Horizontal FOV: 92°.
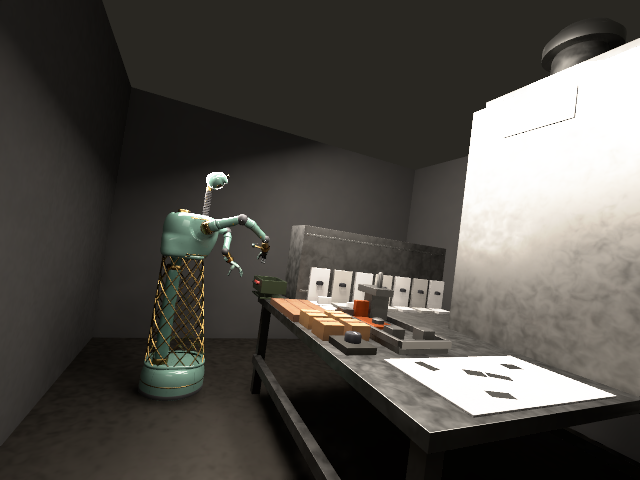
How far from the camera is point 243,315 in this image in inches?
136.54

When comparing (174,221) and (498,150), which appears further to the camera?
(174,221)

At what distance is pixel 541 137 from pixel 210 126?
2.921 metres

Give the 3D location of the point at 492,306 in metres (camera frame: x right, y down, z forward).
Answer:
(0.968, 0.373, 1.744)

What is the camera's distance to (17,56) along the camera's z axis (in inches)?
43.87

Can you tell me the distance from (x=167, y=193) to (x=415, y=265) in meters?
2.490

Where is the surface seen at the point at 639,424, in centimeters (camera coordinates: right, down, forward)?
(209.5, 121.0, 203.7)

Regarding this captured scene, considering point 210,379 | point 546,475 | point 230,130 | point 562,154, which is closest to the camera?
point 562,154

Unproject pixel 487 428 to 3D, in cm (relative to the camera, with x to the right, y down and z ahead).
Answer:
(43.2, 48.6, 80.2)

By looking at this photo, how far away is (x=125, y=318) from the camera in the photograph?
118.32 inches

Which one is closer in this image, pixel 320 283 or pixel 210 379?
pixel 320 283

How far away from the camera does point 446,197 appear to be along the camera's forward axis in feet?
12.504

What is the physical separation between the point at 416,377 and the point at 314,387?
164.4 cm

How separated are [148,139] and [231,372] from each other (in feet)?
7.670

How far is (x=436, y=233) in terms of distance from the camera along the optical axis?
388.0 cm

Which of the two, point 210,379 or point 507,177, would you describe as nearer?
point 507,177

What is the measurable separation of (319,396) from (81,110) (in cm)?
242.6

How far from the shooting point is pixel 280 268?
3.631m

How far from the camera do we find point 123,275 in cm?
299.0

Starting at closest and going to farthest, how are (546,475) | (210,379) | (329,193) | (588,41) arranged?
(588,41)
(546,475)
(210,379)
(329,193)

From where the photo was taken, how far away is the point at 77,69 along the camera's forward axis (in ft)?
5.431

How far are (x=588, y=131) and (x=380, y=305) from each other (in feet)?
4.257

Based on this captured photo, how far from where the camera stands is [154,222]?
3.087 metres
